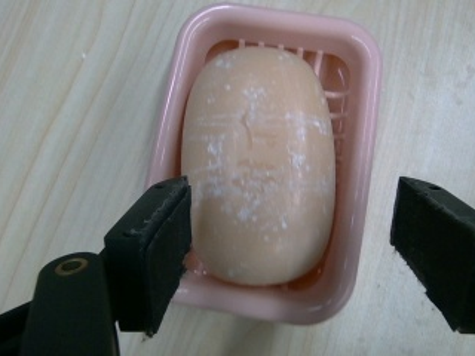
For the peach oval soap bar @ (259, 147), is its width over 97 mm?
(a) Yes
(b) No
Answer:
(b) No
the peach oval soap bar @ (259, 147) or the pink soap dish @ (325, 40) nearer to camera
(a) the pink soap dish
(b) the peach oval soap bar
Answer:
(b) the peach oval soap bar
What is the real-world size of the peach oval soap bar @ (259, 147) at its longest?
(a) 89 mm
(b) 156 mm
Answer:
(a) 89 mm
